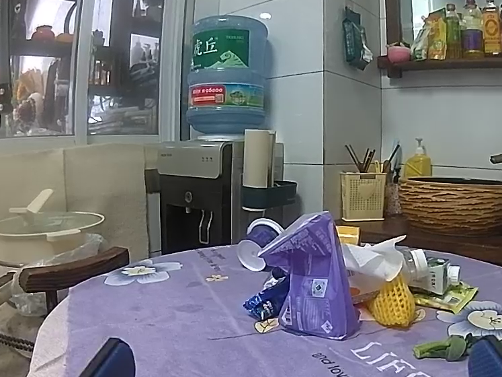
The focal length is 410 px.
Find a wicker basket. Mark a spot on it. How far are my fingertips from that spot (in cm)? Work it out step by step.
Where the fingertips would meet: at (299, 331), depth: about 13.1 cm
Wicker basket: at (433, 204), depth: about 105.0 cm
Forward = object depth - fingertip depth = 105.0 - 13.1 = 91.9 cm
Right of the fingertips: about 35.2 cm
Down from the fingertips: about -8.5 cm
Distance = sqrt(forward^2 + right^2 + down^2) = sqrt(91.9^2 + 35.2^2 + (-8.5)^2) = 98.8 cm
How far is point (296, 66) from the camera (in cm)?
128.2
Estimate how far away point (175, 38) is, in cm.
134.8
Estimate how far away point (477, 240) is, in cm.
98.7
